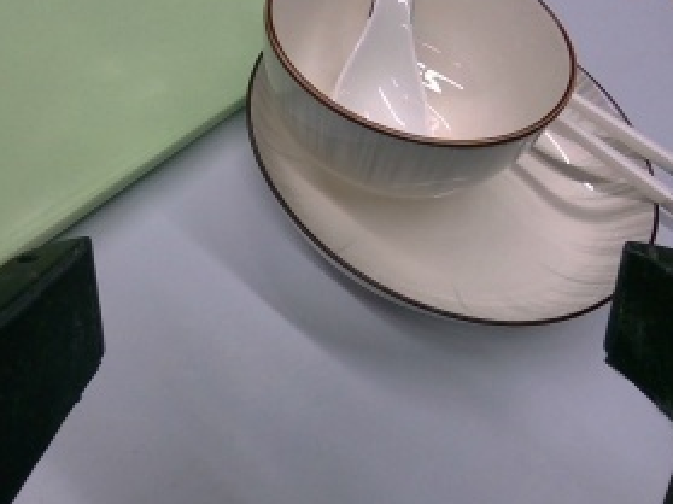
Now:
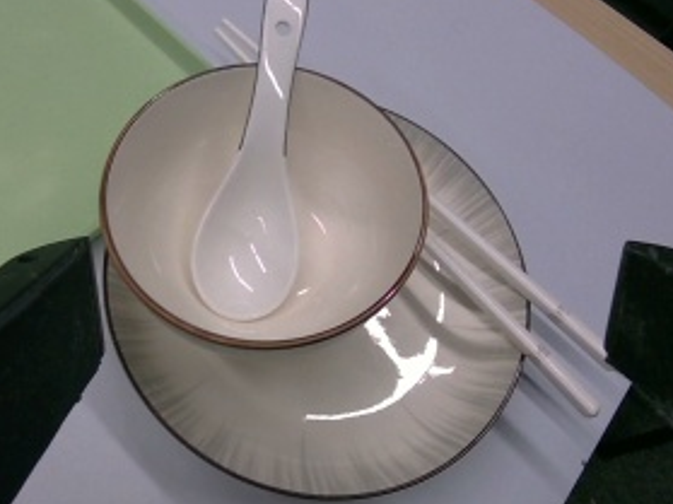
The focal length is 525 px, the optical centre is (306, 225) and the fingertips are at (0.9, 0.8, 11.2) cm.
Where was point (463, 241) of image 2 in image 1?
[586, 114]
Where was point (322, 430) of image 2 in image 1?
[469, 280]
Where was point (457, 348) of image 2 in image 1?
[580, 216]
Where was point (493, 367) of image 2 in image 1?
[621, 224]
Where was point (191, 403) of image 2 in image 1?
[349, 252]
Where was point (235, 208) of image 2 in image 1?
[369, 70]
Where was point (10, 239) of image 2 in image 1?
[132, 126]
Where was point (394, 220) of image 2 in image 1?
[529, 80]
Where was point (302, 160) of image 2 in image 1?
[429, 28]
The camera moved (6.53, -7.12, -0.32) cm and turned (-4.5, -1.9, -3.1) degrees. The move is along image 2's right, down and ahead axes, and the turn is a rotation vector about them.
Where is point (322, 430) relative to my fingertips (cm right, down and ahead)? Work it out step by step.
Same point in image 1: (469, 280)
Lens distortion: small
Corrected for the turn = (469, 280) rotated by (4.5, 1.9, 3.1) degrees = (485, 248)
Shift in y = 248 - 430 = -182 px
Pixels from centre = 248 - 225 = 23 px
Depth = (focal length · move down - pixels from centre · move ahead) / shift = (525 · (-7.12) - 23 · (-0.32)) / (-182) = (-3738 - (-7.36)) / (-182) = -3730.64 / (-182) = 20.5 cm
Right of the camera = (x - centre x) · depth / focal length = (322 - 306) · 20.5 / 525 = 0.6 cm
Down from the camera = (y - centre y) · depth / focal length = (430 - 225) · 20.5 / 525 = 8.0 cm
From the fingertips = (right, down, depth) - fingertips = (0.6, 8.0, 20.5) - (0.9, 0.8, 11.2) = (-0.3, 7.2, 9.3) cm
Between the fingers? no
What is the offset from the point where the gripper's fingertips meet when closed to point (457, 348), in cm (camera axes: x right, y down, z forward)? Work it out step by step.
Same point in image 1: (580, 216)
Lens distortion: small
Corrected for the turn = (580, 216) rotated by (4.5, 1.9, 3.1) degrees = (605, 190)
Shift in y = 190 - 348 = -158 px
Pixels from centre = 190 - 225 = -35 px
Depth = (focal length · move down - pixels from centre · move ahead) / shift = (525 · (-7.12) - (-35) · (-0.32)) / (-158) = (-3738 - 11.2) / (-158) = -3749.2 / (-158) = 23.7 cm
Right of the camera = (x - centre x) · depth / focal length = (457 - 306) · 23.7 / 525 = 6.8 cm
Down from the camera = (y - centre y) · depth / focal length = (348 - 225) · 23.7 / 525 = 5.6 cm
From the fingertips = (right, down, depth) - fingertips = (6.8, 5.6, 23.7) - (0.9, 0.8, 11.2) = (5.9, 4.8, 12.5) cm
Between the fingers? no
